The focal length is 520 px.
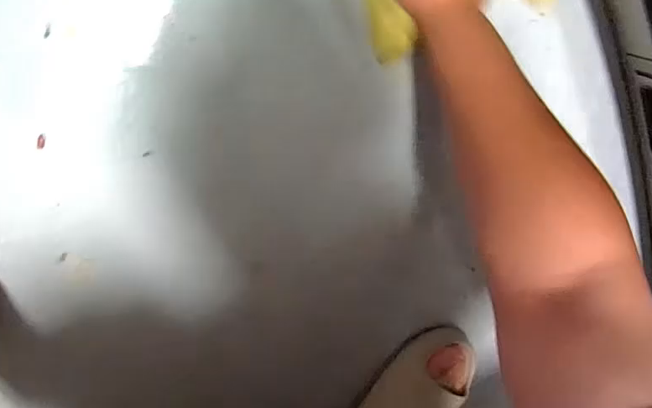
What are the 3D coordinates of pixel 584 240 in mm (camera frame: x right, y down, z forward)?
(141, 19, 256)

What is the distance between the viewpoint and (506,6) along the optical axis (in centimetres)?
42.9

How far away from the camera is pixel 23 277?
0.41 metres

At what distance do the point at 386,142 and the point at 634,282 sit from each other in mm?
251

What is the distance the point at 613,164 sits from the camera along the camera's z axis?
512mm

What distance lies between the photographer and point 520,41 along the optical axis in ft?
1.47

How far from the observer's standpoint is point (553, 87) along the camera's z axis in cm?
47.4

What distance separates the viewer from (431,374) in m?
0.51

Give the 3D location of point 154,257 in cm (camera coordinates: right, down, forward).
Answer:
(-14.8, 4.6, 43.0)

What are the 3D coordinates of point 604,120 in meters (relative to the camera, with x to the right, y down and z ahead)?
(0.298, -0.091, 0.491)

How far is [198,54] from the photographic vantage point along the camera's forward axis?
1.241 feet

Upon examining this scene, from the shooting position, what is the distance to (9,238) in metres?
0.39

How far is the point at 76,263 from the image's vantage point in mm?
412
